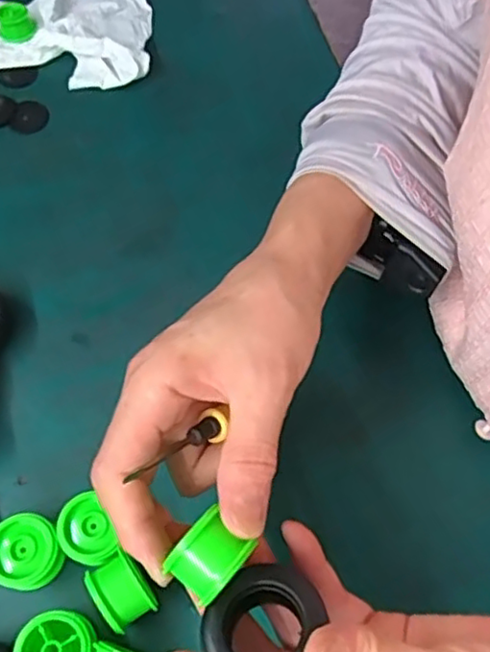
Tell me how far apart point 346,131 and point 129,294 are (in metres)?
0.160

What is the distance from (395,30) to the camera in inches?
14.25

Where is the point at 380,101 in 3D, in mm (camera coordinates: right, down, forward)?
(73, -120, 349)

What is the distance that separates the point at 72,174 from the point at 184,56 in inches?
5.00

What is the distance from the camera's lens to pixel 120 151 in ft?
1.455

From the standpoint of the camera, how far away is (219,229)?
0.420 metres

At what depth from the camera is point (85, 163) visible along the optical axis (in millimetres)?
442

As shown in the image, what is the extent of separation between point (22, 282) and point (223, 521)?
227mm

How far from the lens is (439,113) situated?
13.94 inches

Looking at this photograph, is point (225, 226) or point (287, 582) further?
point (225, 226)

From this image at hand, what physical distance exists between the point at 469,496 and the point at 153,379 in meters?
0.204

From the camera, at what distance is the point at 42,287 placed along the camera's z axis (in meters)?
0.403

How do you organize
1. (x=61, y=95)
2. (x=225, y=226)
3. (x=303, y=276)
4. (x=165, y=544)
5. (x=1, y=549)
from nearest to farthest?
(x=165, y=544) < (x=303, y=276) < (x=1, y=549) < (x=225, y=226) < (x=61, y=95)

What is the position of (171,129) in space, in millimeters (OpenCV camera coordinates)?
(-50, -135, 453)

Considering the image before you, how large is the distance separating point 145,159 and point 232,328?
0.219m

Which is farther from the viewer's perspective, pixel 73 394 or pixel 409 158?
pixel 73 394

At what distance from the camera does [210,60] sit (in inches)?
18.93

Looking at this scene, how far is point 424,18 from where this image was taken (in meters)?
0.357

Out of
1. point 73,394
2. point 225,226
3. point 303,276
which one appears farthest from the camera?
point 225,226

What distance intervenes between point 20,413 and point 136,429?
0.137 meters

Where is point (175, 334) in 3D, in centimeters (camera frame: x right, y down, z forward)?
(-2.8, 0.4, 26.7)

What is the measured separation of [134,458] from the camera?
0.254m

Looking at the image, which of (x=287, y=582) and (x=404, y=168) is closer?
(x=287, y=582)
